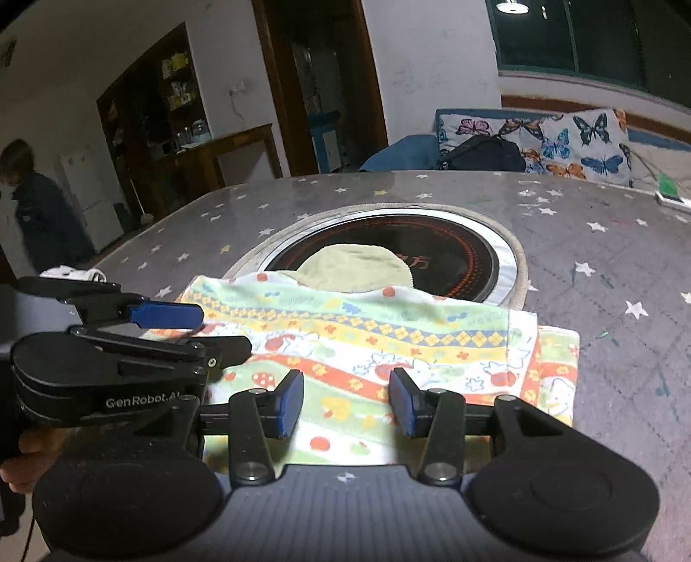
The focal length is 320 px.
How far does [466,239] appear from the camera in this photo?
0.311m

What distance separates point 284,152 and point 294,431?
2.569 meters

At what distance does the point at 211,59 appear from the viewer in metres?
1.947

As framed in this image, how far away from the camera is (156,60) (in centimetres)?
206.3

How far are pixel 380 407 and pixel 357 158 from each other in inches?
142.28

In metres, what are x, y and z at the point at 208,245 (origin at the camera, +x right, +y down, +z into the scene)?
(-0.199, -0.081, 0.431)

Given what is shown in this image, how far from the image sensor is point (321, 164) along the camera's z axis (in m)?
2.851

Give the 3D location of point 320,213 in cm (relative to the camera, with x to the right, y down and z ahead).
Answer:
(-3.6, -12.5, 44.3)

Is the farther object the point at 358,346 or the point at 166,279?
the point at 166,279

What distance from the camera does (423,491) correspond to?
5.1 centimetres

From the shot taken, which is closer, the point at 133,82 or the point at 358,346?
the point at 358,346

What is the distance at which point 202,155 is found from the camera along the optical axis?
1.882 metres

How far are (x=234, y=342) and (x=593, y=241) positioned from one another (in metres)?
0.350

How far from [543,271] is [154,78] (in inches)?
154.17

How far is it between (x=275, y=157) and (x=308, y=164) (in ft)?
0.984

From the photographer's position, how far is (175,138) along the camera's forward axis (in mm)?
2330

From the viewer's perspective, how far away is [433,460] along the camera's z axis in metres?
0.060

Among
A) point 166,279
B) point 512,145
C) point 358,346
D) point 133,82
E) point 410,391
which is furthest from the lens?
point 133,82

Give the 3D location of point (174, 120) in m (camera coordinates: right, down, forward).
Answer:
(-1.751, -1.850, 2.561)

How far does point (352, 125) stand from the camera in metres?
3.257

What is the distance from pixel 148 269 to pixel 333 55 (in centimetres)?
378.7

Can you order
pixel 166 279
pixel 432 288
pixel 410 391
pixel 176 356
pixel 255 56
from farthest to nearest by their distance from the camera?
1. pixel 255 56
2. pixel 166 279
3. pixel 432 288
4. pixel 176 356
5. pixel 410 391

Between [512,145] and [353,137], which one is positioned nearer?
[512,145]
